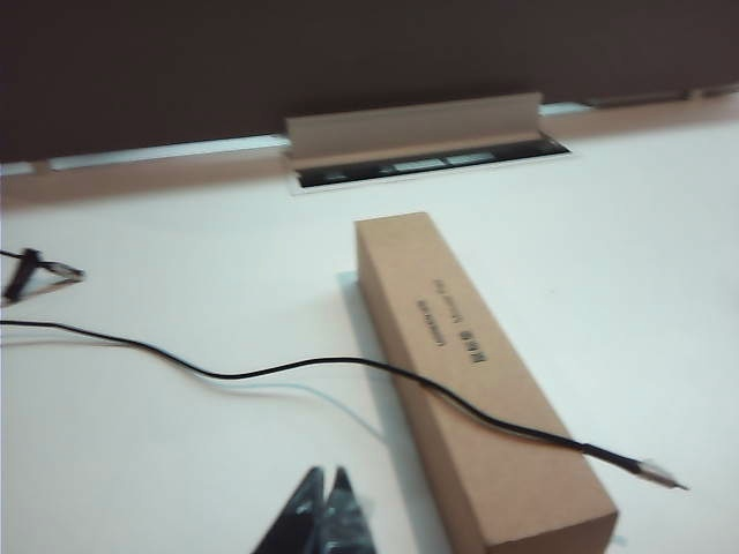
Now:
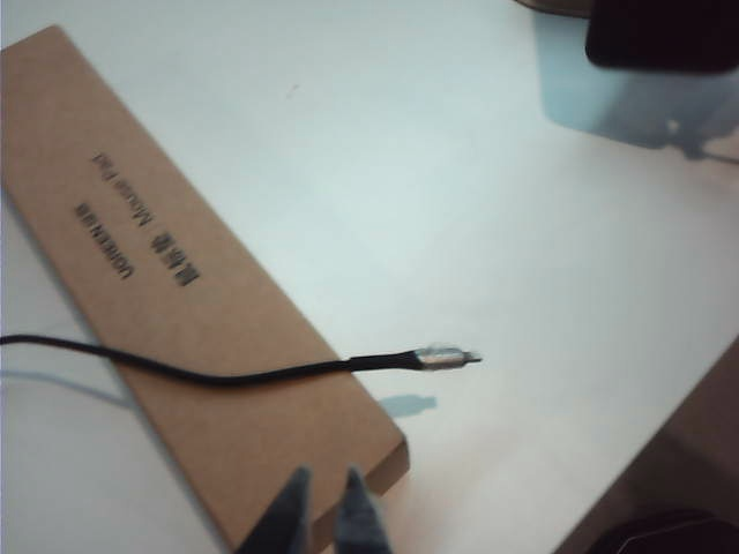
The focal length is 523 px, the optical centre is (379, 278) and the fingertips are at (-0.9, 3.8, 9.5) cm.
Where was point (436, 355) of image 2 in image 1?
[650, 469]
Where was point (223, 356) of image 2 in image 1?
[495, 408]
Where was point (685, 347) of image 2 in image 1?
out of view
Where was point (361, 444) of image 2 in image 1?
[584, 500]
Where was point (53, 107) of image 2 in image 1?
[415, 250]
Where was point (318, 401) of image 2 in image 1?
[556, 461]
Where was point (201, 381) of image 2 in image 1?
[478, 416]
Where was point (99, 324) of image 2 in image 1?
[418, 364]
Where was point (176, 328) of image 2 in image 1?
[467, 382]
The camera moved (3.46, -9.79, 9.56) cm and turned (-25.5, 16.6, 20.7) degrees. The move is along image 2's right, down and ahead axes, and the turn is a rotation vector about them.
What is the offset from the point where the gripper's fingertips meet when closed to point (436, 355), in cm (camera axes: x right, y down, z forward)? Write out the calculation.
In image 1: (650, 469)
Lens distortion: small
With the camera's turn undone = (650, 469) rotated by (25.5, -16.6, -20.7) degrees = (479, 156)
Parallax in y = 156 - 355 = -199 px
Pixels from centre = 156 - 278 = -122 px
Depth = (focal length * move down - pixels from centre * move ahead) / parallax = (523 * (-9.79) - (-122) * 9.56) / (-199) = (-5120.17 - (-1166.32)) / (-199) = -3953.85 / (-199) = 19.9 cm
Right of the camera = (x - centre x) * depth / focal length = (436 - 379) * 19.9 / 523 = 2.2 cm
Down from the camera = (y - centre y) * depth / focal length = (355 - 278) * 19.9 / 523 = 2.9 cm
From the fingertips = (right, down, depth) - fingertips = (2.2, 2.9, 19.9) - (-0.9, 3.8, 9.5) = (3.1, -0.9, 10.4) cm
Between the fingers? no
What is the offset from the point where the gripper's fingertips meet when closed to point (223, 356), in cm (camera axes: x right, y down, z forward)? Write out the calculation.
In image 1: (495, 408)
Lens distortion: small
With the camera's turn undone = (495, 408) rotated by (25.5, -16.6, -20.7) degrees = (338, 153)
Parallax in y = 153 - 356 = -203 px
Pixels from centre = 153 - 278 = -125 px
Depth = (focal length * move down - pixels from centre * move ahead) / parallax = (523 * (-9.79) - (-125) * 9.56) / (-203) = (-5120.17 - (-1195)) / (-203) = -3925.17 / (-203) = 19.3 cm
Right of the camera = (x - centre x) * depth / focal length = (223 - 379) * 19.3 / 523 = -5.8 cm
Down from the camera = (y - centre y) * depth / focal length = (356 - 278) * 19.3 / 523 = 2.9 cm
From the fingertips = (right, down, depth) - fingertips = (-5.8, 2.9, 19.3) - (-0.9, 3.8, 9.5) = (-4.9, -0.9, 9.8) cm
Between the fingers? no
